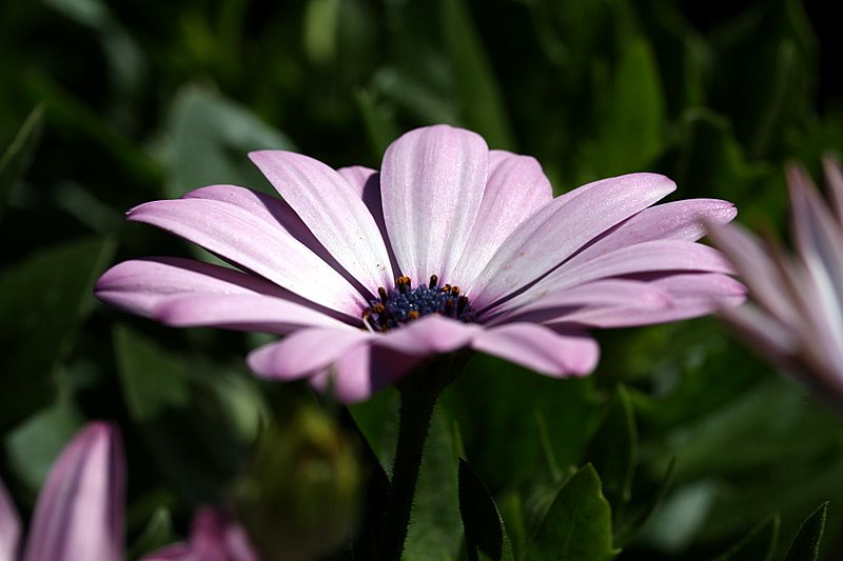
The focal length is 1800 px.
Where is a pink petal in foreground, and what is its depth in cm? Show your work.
Position in the image: (253, 248)
Edge pixels: (141, 204), (363, 299)
Span in the image = sqrt((363 - 141)**2 + (299 - 204)**2) = 241 px
Real span ~ 2.4 cm
Distance = focal length * real span / span in the image = 1800 * 2.4 / 241 = 17.9 cm
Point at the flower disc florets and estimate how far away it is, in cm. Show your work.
Position in the image: (415, 304)
Edge pixels: (364, 309), (467, 298)
Span in the image = sqrt((467 - 364)**2 + (309 - 298)**2) = 104 px
Real span ~ 1.1 cm
Distance = focal length * real span / span in the image = 1800 * 1.1 / 104 = 19.0 cm
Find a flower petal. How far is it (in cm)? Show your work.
Position in the image: (204, 296)
Edge pixels: (101, 279), (341, 323)
Span in the image = sqrt((341 - 101)**2 + (323 - 279)**2) = 244 px
Real span ~ 2.2 cm
Distance = focal length * real span / span in the image = 1800 * 2.2 / 244 = 16.2 cm
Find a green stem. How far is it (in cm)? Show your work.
Position in the image: (413, 445)
Edge pixels: (384, 559), (440, 357)
Span in the image = sqrt((440 - 384)**2 + (559 - 357)**2) = 210 px
Real span ~ 2.0 cm
Distance = focal length * real span / span in the image = 1800 * 2.0 / 210 = 17.1 cm
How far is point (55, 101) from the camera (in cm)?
28.8
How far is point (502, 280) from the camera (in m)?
0.189
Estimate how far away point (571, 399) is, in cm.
22.2
